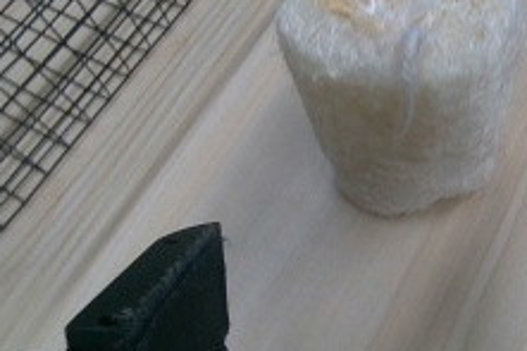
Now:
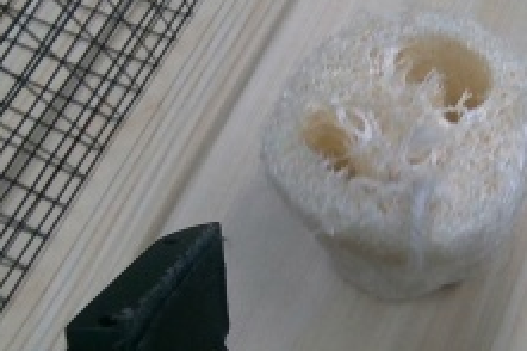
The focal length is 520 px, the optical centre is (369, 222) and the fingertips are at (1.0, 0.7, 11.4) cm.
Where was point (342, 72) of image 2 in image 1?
out of view
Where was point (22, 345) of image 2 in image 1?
[35, 243]
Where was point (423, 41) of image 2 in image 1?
out of view
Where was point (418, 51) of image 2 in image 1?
out of view
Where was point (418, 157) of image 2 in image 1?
[416, 19]
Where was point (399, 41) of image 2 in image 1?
out of view
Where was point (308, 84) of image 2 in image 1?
out of view
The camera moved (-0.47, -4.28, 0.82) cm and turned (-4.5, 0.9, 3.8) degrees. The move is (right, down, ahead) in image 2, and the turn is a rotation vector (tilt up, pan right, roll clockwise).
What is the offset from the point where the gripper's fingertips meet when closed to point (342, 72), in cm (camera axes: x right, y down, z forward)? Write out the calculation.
In image 1: out of view, so can't triangulate
Depth by eye ≈ 11.9 cm
Right of the camera = (x − centre x) × depth ÷ focal length = (342 − 369) × 11.9 ÷ 520 = -0.6 cm
Down from the camera = (y − centre y) × depth ÷ focal length = (72 − 222) × 11.9 ÷ 520 = -3.4 cm
From the fingertips = (right, down, depth) − fingertips = (-0.6, -3.4, 11.9) − (1.0, 0.7, 11.4) = (-1.6, -4.1, 0.5) cm
Would the fingertips close on that exact spot? no
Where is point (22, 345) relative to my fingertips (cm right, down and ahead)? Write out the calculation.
In image 1: (35, 243)
Lens distortion: small
With the camera's turn undone = (35, 243) rotated by (4.5, -0.9, -3.8) degrees = (25, 225)
Parallax in y = 225 − 345 = -120 px
Pixels from centre = 225 − 222 = 3 px
Depth = (focal length × move down − pixels from centre × move ahead) ÷ parallax = (520 × (-4.28) − 3 × 0.82) ÷ (-120) = (-2225.6 − 2.46) ÷ (-120) = -2228.06 ÷ (-120) = 18.6 cm
Right of the camera ≈ -12.6 cm
Down from the camera ≈ 4.4 cm
From the fingertips = (right, down, depth) − fingertips = (-12.6, 4.4, 18.6) − (1.0, 0.7, 11.4) = (-13.6, 3.7, 7.2) cm
Would the fingertips close on that exact spot? no
